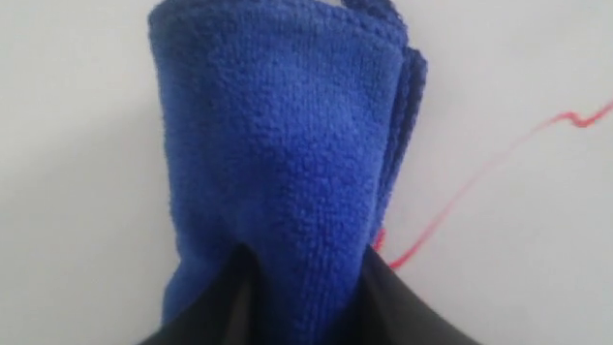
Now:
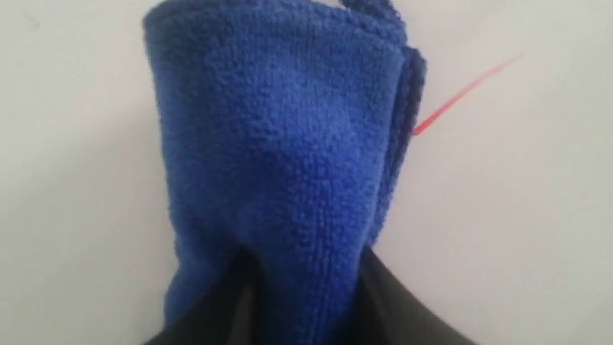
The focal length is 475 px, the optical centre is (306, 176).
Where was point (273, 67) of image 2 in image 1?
moved
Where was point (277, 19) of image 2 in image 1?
moved
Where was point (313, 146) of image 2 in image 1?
moved
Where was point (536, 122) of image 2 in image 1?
out of view
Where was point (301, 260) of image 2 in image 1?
moved
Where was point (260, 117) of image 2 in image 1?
moved
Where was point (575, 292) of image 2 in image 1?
out of view
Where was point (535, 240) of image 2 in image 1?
out of view
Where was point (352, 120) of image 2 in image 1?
moved
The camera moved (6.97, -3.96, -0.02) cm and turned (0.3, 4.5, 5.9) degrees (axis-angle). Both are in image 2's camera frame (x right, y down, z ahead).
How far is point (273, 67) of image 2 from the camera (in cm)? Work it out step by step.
Match in image 1: it moved, so can't triangulate
Depth: about 9.5 cm
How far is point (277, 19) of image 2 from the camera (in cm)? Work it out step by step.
Match in image 1: it moved, so can't triangulate
Depth: about 9.3 cm
